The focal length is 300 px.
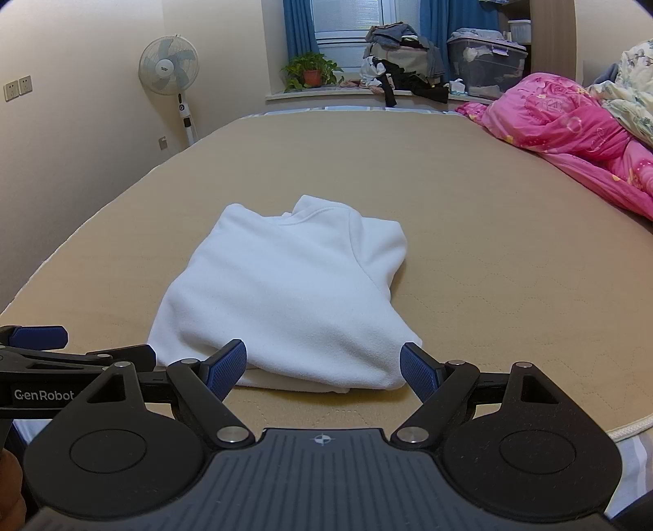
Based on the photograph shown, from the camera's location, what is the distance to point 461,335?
12.10 inches

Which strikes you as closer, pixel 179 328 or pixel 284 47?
pixel 179 328

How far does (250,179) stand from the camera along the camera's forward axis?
0.696 metres

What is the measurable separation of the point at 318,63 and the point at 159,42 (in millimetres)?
1245

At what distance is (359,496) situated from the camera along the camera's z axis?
1.71 inches

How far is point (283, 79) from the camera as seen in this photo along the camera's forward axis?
2102 millimetres

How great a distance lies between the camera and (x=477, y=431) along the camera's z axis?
0.056 meters

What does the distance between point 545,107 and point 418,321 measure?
1.074 metres

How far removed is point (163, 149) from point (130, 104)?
479 millimetres

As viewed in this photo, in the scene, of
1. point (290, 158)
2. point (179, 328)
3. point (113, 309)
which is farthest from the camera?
point (290, 158)

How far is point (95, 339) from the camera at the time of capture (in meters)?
0.319

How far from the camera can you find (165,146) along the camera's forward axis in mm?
1983

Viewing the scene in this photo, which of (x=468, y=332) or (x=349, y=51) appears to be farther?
(x=349, y=51)

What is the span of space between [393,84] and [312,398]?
2154mm

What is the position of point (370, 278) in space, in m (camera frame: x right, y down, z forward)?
(0.042, 0.000, 0.321)

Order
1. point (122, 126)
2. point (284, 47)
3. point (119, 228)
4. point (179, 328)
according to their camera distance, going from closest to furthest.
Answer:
point (179, 328), point (119, 228), point (122, 126), point (284, 47)

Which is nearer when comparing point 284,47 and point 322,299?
point 322,299

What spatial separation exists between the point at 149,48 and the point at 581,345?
2.481m

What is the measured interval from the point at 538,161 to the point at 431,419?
3.612 ft

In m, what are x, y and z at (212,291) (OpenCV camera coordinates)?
(-0.121, 0.013, 0.304)

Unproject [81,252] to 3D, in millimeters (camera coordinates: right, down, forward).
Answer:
(-532, -56, 506)

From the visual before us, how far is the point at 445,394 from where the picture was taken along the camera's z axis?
77 millimetres

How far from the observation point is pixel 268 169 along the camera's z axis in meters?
0.744
